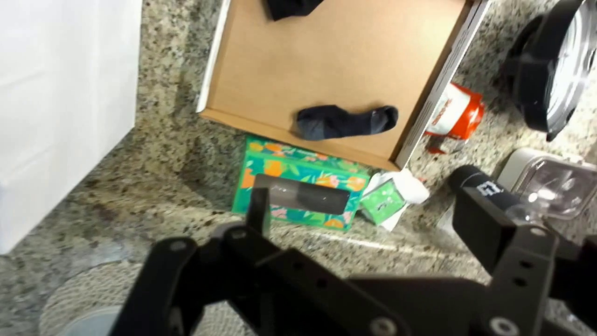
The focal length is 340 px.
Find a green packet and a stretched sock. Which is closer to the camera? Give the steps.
Green packet: pixel (382, 202), depth ≈ 70.8 cm
Stretched sock: pixel (345, 122), depth ≈ 63.9 cm
Compare the depths: 63.9 < 70.8
Answer: stretched sock
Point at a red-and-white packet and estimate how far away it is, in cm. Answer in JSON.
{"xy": [455, 111], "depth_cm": 62.7}
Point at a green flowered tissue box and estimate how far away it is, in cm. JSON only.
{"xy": [299, 186], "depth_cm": 60.6}
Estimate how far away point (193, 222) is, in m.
0.581
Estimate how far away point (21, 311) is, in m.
0.608
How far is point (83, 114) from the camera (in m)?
0.398
